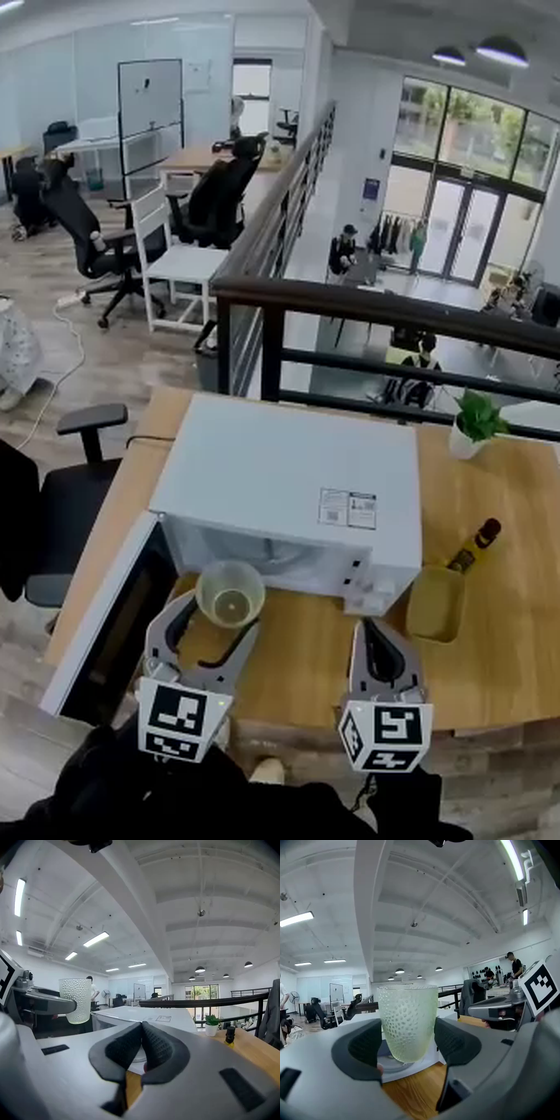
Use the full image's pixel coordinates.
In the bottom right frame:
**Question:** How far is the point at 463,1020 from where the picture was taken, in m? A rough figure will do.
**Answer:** 0.80m

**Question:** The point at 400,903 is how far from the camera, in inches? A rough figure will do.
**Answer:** 76in

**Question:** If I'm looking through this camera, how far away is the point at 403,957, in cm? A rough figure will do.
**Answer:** 606cm

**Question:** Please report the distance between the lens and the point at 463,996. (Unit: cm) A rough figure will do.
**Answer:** 146cm

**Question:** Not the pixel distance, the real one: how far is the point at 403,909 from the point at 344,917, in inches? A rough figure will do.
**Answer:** 85in

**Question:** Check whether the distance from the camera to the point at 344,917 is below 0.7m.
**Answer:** no

